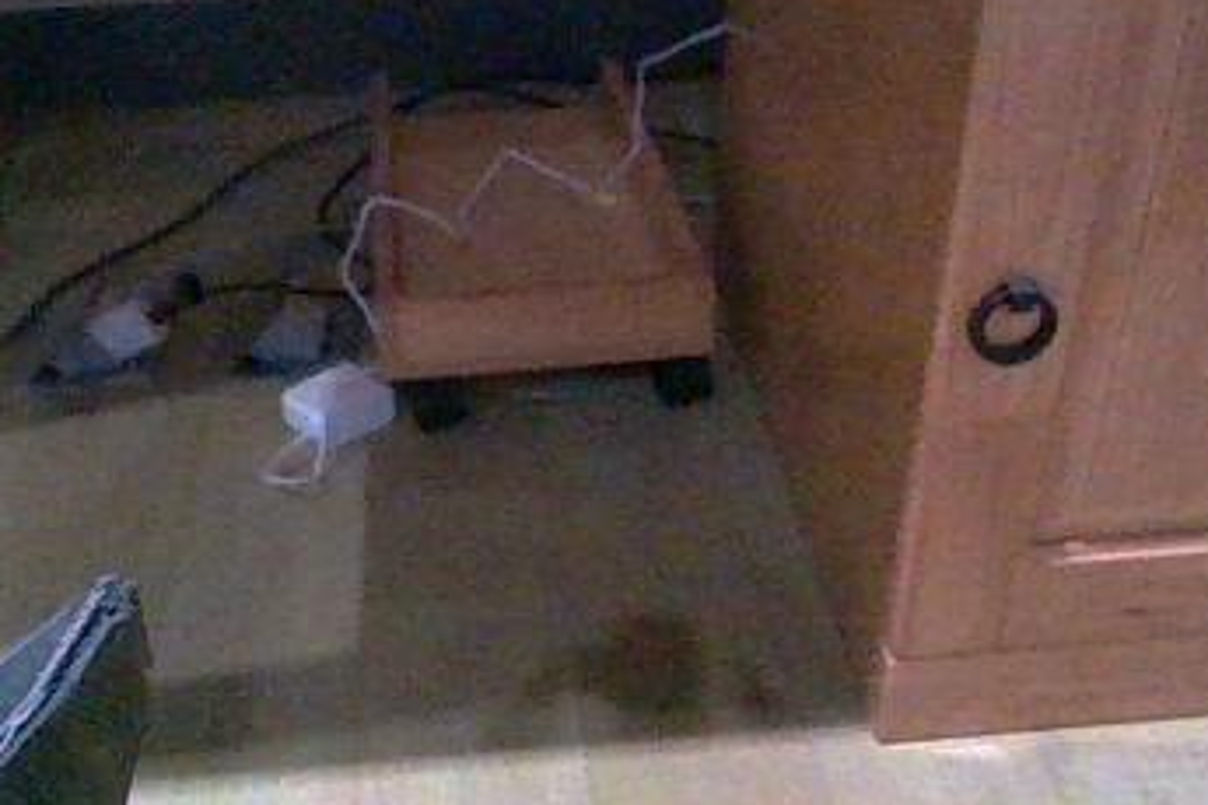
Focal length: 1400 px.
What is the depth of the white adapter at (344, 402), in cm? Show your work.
True span ~ 7.7 cm
Opposite edges: (295, 429), (384, 381)
Apparent span = sqrt((384 - 295)**2 + (429 - 381)**2) = 101 px
Distance = focal length * true span / apparent span = 1400 * 7.7 / 101 = 106.7 cm
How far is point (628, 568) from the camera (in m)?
0.926
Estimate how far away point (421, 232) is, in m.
1.160
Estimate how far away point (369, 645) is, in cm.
86.9
